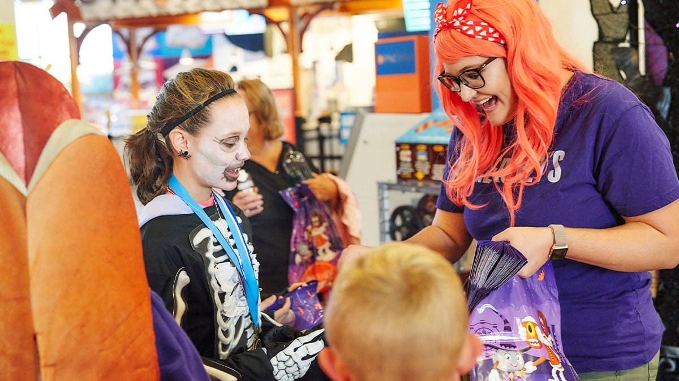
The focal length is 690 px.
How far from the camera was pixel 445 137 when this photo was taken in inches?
120

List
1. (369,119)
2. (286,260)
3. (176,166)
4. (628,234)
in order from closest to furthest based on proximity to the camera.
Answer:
(628,234), (176,166), (286,260), (369,119)

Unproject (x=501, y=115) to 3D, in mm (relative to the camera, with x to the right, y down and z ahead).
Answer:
(400, -186, 1707)

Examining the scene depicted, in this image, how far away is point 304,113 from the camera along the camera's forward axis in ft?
33.5

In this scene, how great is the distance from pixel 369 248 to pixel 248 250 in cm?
44

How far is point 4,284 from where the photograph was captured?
904 millimetres

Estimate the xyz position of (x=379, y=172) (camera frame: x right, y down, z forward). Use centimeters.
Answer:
(22, -10, 382)

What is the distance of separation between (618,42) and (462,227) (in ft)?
4.19

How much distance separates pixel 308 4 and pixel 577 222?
8789mm

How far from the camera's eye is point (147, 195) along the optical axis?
1818 millimetres

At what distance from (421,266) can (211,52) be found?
1122 cm

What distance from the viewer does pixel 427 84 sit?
3586 millimetres

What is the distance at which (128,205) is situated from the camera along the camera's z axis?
1005 millimetres

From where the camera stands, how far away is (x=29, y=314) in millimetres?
921

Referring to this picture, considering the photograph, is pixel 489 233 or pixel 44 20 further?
pixel 44 20

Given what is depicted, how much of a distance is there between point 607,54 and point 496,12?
1317 mm

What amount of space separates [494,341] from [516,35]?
71 cm

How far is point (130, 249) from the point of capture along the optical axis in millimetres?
998

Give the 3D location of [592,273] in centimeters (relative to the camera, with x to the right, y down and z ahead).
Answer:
(59, 20, 161)

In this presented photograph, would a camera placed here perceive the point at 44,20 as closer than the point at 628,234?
No

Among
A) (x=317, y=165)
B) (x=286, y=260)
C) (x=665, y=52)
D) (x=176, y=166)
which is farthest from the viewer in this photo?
(x=317, y=165)

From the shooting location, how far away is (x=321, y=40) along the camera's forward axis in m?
10.5

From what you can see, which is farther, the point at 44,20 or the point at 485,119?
the point at 44,20
